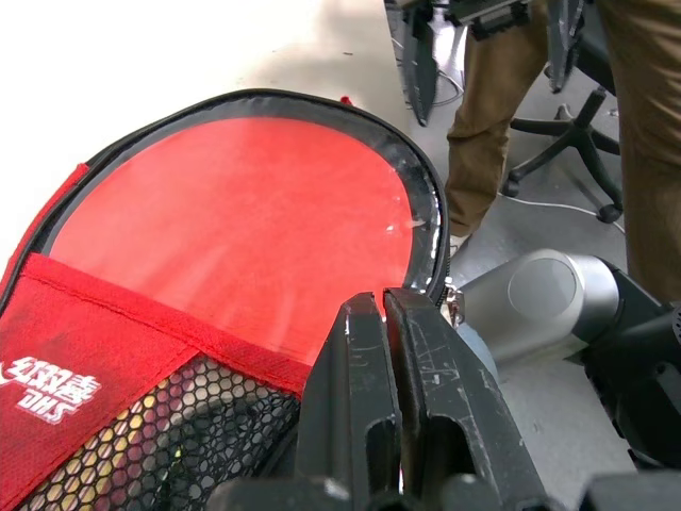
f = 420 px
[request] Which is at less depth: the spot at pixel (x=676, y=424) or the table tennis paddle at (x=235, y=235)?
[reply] the table tennis paddle at (x=235, y=235)
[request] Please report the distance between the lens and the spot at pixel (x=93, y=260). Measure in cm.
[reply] about 16.4 centimeters
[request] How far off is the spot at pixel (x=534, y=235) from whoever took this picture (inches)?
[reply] about 47.1 inches
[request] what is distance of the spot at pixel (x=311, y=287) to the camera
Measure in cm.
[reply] about 16.2 centimeters
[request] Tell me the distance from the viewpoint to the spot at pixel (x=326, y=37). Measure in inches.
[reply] about 12.2 inches
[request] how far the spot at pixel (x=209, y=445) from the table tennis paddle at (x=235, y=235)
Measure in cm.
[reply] about 8.4 centimeters
